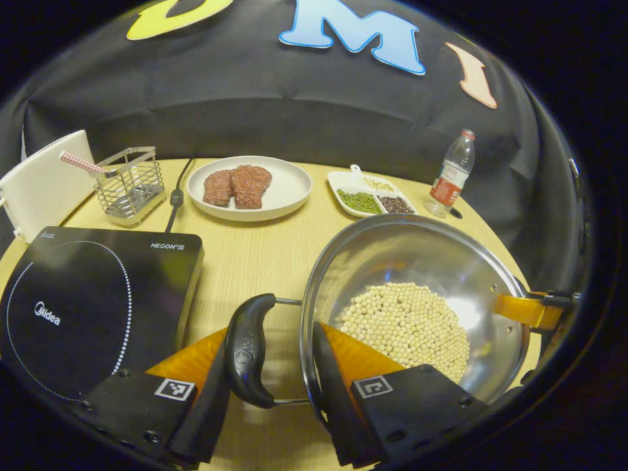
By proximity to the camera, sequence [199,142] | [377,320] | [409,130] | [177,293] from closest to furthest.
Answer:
[177,293] < [377,320] < [199,142] < [409,130]

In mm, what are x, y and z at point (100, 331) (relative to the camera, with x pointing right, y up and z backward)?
(-156, -87, -82)

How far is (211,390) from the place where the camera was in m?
0.059

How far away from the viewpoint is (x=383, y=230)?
221mm

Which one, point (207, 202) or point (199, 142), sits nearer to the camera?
point (207, 202)

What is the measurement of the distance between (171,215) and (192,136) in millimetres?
298

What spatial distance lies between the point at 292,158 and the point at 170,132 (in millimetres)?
307

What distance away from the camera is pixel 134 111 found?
0.278m

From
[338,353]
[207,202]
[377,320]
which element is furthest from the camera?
[207,202]

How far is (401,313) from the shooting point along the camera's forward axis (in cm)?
21.0

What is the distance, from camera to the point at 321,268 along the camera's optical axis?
0.513 ft

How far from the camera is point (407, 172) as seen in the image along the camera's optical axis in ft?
1.817

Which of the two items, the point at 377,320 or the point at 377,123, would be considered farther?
the point at 377,123

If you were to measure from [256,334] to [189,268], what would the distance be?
0.102 meters

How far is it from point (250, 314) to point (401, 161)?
0.575 metres

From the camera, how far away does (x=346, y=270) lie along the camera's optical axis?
0.665ft

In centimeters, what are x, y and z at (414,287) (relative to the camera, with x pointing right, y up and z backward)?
(13.1, -7.2, -24.3)

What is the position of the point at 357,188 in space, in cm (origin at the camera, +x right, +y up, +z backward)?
(8.8, 10.3, -40.6)

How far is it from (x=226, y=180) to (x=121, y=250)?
0.793 feet

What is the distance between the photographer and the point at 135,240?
0.163 metres

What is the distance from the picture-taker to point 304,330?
4.55 inches

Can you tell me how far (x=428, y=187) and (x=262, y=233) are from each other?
1.766 ft
